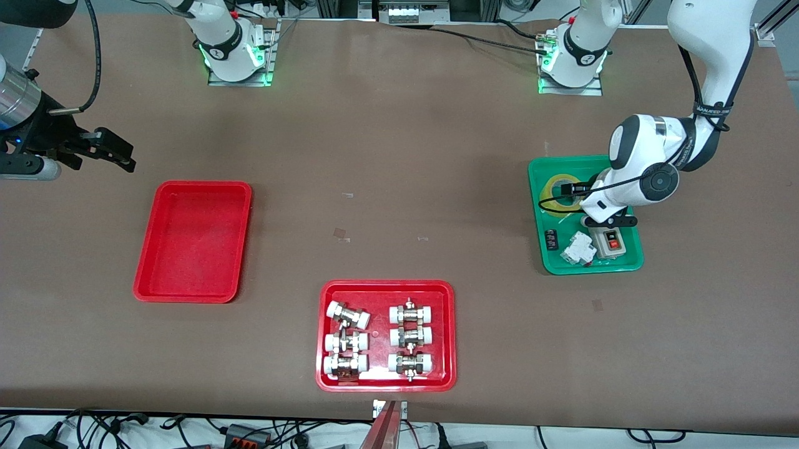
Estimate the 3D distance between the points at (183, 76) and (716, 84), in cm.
137.7
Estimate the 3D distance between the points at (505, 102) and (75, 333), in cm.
133.0
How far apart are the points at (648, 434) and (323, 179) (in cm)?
103.8
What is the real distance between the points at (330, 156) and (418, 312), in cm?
51.9
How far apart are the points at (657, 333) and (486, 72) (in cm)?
88.4
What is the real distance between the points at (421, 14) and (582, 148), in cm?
145.2
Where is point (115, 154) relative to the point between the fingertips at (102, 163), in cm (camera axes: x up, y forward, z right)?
0.4, -6.5, 6.8
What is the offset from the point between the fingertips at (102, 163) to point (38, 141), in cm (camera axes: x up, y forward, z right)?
0.9, -14.0, 1.6
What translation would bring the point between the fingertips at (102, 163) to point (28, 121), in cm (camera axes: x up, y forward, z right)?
3.3, -15.0, 1.2
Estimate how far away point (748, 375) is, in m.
0.994
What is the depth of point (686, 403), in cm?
97.2
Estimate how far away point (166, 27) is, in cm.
133.6
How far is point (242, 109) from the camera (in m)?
1.241
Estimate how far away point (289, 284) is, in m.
1.067
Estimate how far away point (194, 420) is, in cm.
96.9
